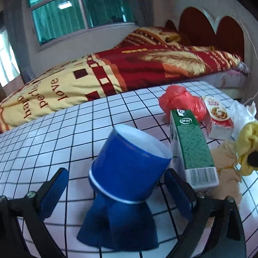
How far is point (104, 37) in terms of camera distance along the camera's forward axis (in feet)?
4.451

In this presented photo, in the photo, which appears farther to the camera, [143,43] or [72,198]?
[143,43]

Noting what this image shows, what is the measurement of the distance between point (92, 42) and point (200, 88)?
5.469ft

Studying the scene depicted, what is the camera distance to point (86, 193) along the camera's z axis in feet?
0.482

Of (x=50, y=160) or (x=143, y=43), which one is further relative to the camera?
(x=143, y=43)

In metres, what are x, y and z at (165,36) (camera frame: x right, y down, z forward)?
(0.413, -0.977, 0.965)

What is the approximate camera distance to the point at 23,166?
0.612 feet

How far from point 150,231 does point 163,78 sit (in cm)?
44.9

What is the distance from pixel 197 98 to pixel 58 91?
0.412 meters

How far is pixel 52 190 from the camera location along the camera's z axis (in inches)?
2.69

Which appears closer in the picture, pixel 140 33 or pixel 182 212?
pixel 182 212

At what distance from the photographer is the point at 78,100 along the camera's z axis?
38.9cm

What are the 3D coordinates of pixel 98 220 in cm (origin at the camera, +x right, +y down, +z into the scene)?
(-2.6, 8.7, 8.8)

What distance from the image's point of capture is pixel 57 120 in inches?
12.28

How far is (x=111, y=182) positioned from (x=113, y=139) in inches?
1.52

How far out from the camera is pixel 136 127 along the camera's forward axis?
9.68 inches

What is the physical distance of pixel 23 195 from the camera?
132 millimetres
